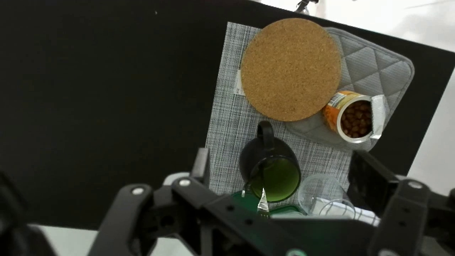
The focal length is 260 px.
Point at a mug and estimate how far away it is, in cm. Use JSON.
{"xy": [267, 161], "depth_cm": 42.2}
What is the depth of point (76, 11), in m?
0.420
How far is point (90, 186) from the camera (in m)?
0.515
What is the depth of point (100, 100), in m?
0.466
